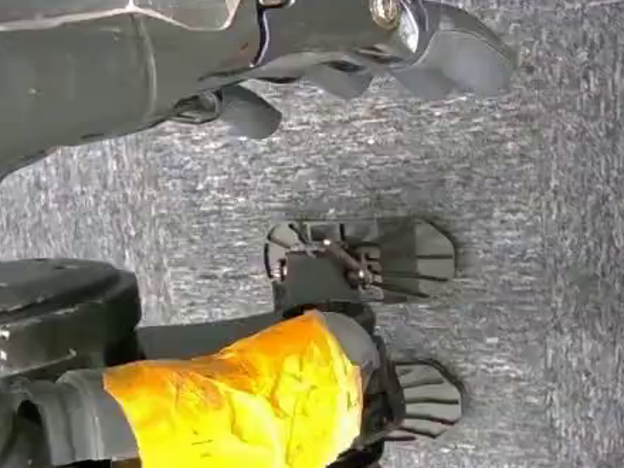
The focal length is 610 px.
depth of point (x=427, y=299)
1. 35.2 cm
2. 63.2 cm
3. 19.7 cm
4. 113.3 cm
2. 63.2 cm
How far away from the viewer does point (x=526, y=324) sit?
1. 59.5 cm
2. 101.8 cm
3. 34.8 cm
1. 59.5 cm
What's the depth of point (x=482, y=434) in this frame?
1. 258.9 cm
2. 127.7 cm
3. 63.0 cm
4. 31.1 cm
3. 63.0 cm
